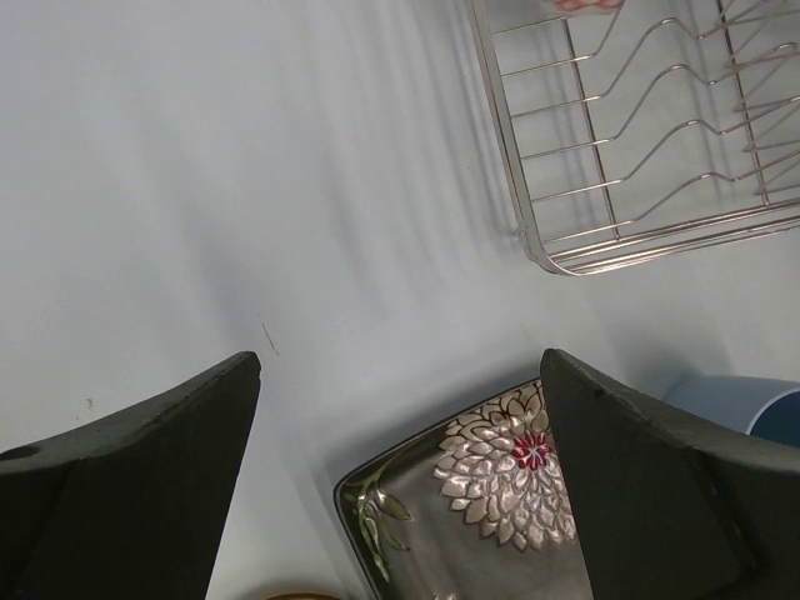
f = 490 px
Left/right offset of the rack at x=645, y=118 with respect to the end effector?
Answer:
Right by 182 millimeters.
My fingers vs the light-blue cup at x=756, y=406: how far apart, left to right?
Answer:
Right by 194 millimeters.
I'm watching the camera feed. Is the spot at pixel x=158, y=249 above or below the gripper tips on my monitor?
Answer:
Above.
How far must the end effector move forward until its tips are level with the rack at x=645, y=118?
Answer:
252 millimeters.
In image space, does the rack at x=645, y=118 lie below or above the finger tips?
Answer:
Above.
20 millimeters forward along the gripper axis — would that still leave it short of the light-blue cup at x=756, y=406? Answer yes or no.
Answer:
Yes.
